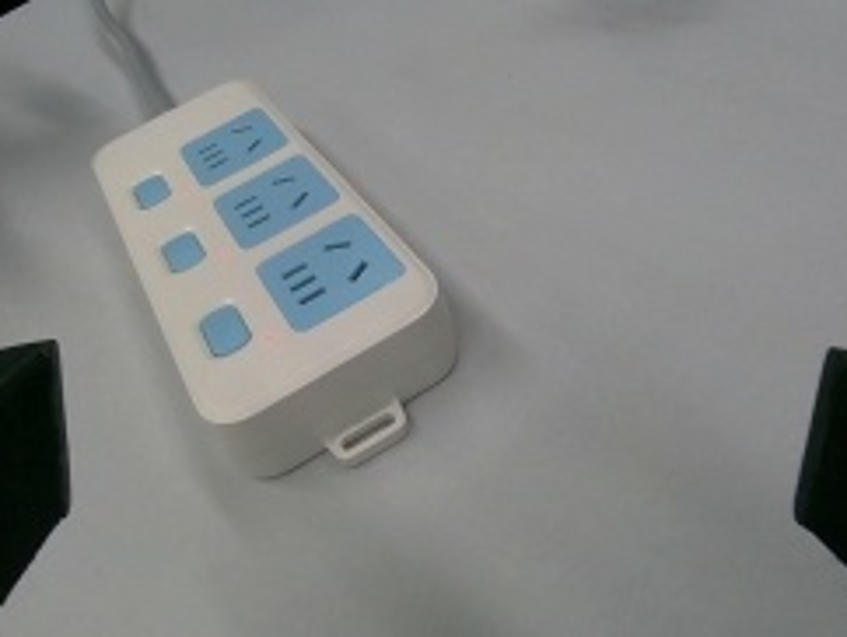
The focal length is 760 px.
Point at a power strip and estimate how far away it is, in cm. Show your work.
Location: (295, 295)
Edges: (167, 335), (386, 225)
Size in the image = sqrt((386 - 167)**2 + (335 - 225)**2) = 245 px
Real size ~ 6.8 cm
Distance = focal length * real size / size in the image = 760 * 6.8 / 245 = 21.1 cm
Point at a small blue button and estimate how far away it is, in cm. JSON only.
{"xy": [222, 327], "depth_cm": 20.7}
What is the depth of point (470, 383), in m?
0.207
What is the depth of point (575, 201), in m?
0.241
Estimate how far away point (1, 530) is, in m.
0.080
